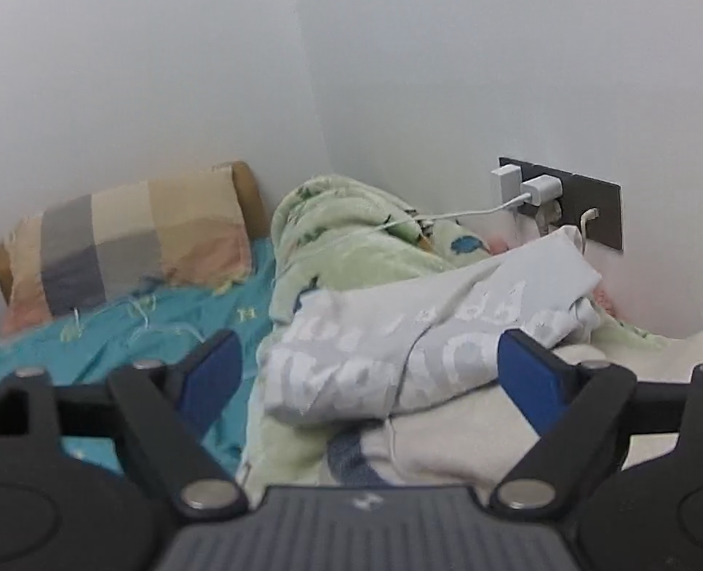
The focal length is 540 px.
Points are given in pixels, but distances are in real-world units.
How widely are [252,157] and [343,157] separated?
0.30 m

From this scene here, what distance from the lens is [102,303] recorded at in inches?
49.92

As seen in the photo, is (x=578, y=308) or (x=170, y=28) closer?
(x=578, y=308)

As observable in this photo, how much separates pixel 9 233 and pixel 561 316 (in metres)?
1.59

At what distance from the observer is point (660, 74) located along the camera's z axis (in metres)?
0.52

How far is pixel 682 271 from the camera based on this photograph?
22.36 inches

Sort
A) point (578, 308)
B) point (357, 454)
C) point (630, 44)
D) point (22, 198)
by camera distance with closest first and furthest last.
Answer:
point (578, 308) < point (357, 454) < point (630, 44) < point (22, 198)

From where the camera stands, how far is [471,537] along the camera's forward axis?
0.05 m

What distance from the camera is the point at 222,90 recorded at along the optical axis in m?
1.58

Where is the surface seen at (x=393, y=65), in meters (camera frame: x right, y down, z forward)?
(0.089, -0.473, 1.106)

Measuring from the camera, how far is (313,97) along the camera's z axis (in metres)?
1.68

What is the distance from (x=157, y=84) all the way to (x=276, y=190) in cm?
51.3

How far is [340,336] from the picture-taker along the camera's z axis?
48.6cm

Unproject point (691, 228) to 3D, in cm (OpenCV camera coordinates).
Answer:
(39.2, -5.5, 54.0)

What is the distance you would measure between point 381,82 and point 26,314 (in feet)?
3.54

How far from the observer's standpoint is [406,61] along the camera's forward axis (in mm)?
1058

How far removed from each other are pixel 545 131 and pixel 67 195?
1.40 metres

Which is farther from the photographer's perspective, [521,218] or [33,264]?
[33,264]

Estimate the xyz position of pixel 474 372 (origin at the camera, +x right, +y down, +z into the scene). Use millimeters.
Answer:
(92, 67, 402)

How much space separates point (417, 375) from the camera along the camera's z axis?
427 mm

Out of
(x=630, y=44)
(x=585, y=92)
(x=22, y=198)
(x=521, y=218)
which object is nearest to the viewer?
(x=630, y=44)

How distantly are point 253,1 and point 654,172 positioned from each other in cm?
139.6

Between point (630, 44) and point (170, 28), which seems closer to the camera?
point (630, 44)
